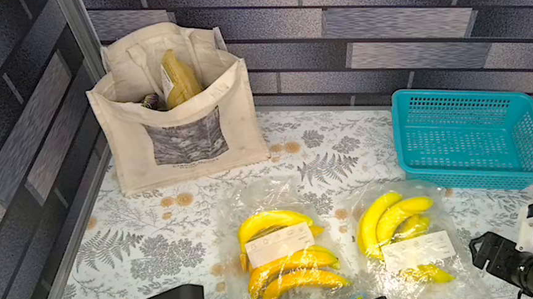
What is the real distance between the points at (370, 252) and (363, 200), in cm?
11.7
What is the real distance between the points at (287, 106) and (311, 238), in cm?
47.6
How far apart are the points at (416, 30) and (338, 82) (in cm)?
24.6
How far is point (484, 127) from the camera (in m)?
1.18
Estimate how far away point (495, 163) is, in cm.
112.3
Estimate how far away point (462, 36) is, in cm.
111.1
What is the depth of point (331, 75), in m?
1.19
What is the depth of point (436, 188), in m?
0.97
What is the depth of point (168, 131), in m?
0.88
